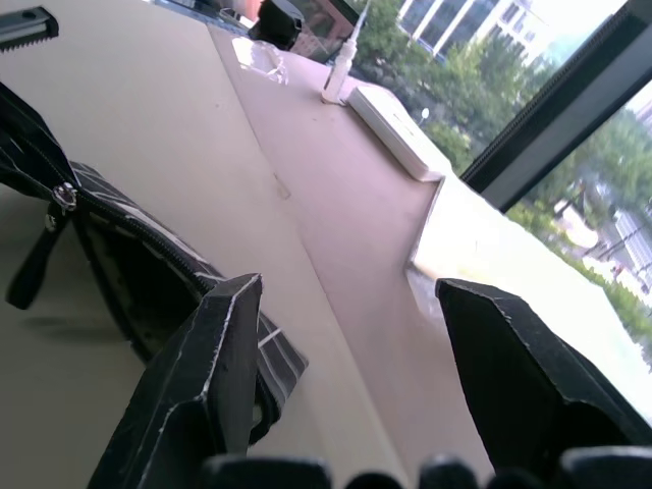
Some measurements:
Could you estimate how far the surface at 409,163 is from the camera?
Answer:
55.8 cm
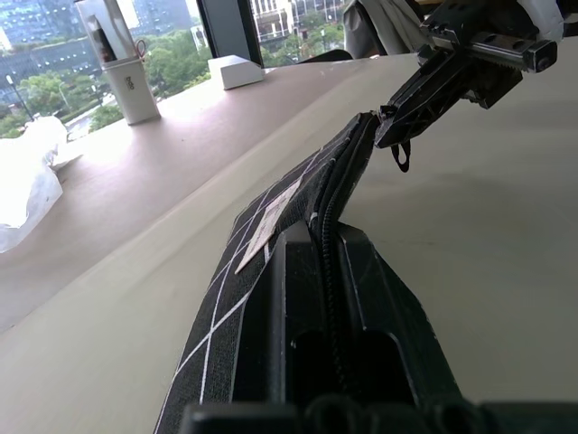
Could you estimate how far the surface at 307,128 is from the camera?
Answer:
36.2 cm
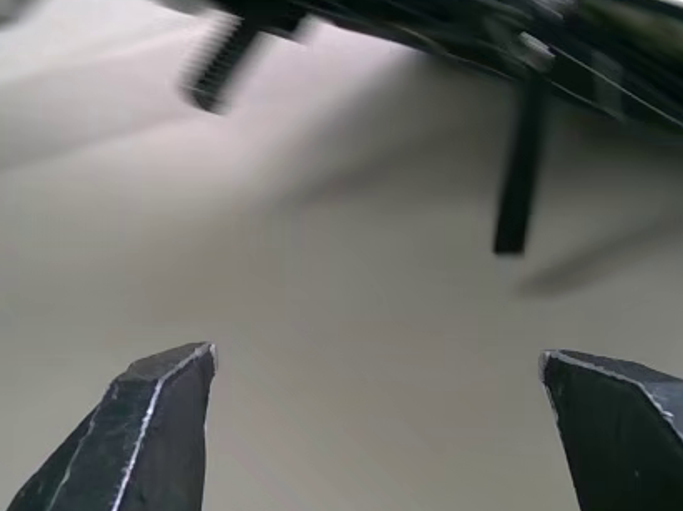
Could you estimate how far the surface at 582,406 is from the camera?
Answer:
8.9 cm
